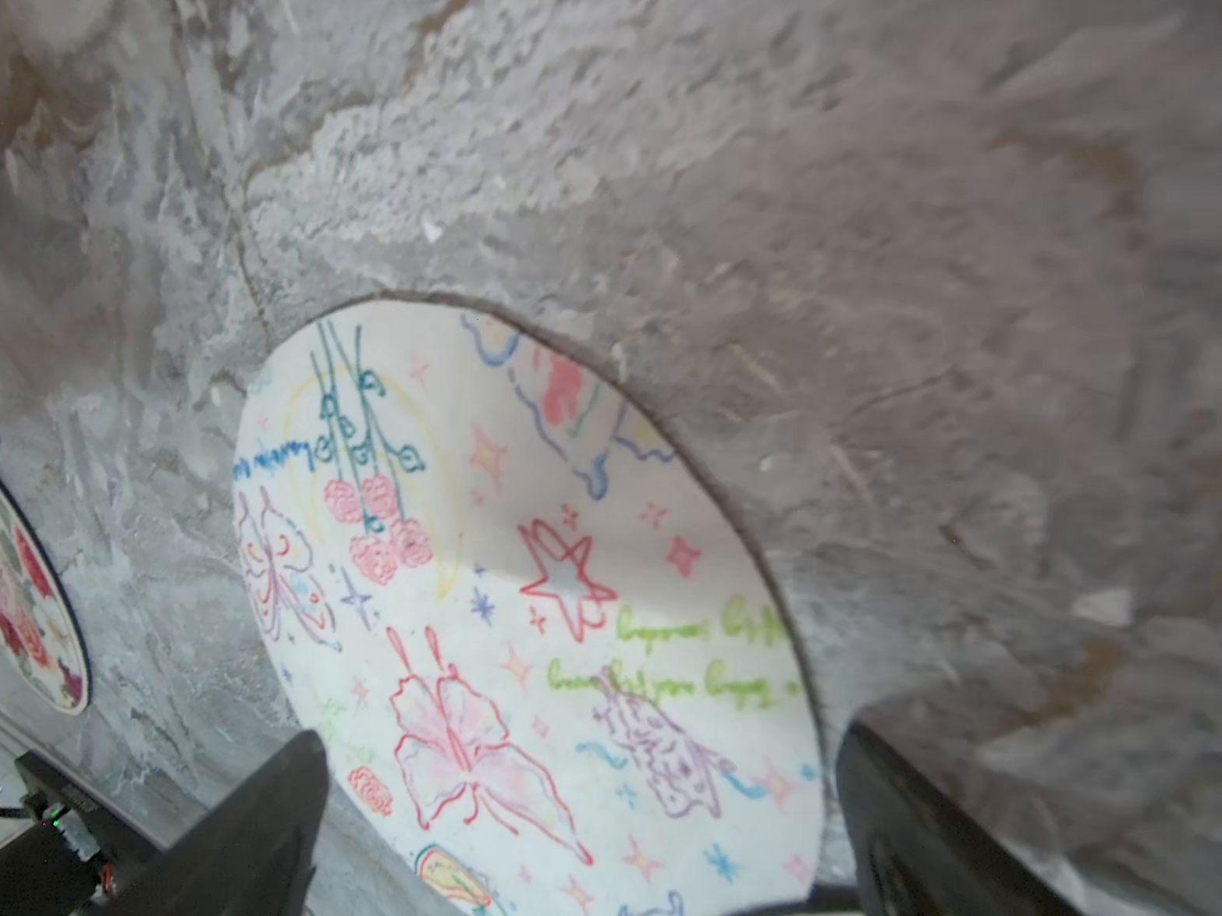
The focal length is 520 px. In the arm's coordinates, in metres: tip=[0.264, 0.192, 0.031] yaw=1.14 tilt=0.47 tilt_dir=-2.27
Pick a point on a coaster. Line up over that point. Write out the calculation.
Coaster: at (531, 651)
Going straight down, the gripper lands at: (638, 682)
Error right in the image ≈ -0.027 m
Error up in the image ≈ -0.003 m
Image right, in the arm's axes = (cos(yaw), sin(yaw)) = (cos(1.14), sin(1.14)) = (0.418, 0.909)
Image up, in the arm's axes = (-sin(yaw), cos(yaw)) = (-0.909, 0.418)
Move = error right · image right + error up · image up = -0.027 · (0.418, 0.909) + (-0.003) · (-0.909, 0.418) = (-0.009, -0.026) m
New position = tip + move = (0.264, 0.192) + (-0.009, -0.026) = (0.255, 0.166) m
Distance to move = √((-0.009)² + (-0.026)²) = 0.028 m
Lined up to begin with (within 0.02 m)? 0.028 ≥ 0.02, so no
